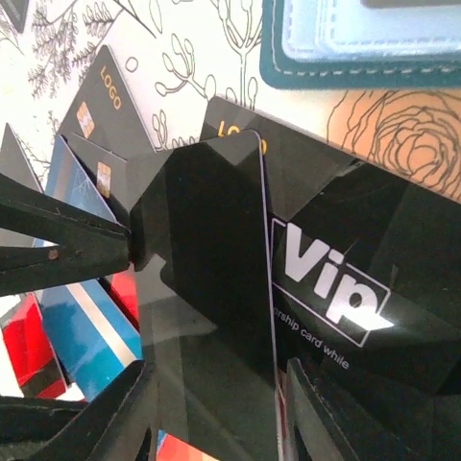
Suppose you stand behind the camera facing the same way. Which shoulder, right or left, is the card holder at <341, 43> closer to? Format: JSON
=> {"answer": "right"}
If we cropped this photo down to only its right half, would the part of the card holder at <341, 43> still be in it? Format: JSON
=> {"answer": "yes"}
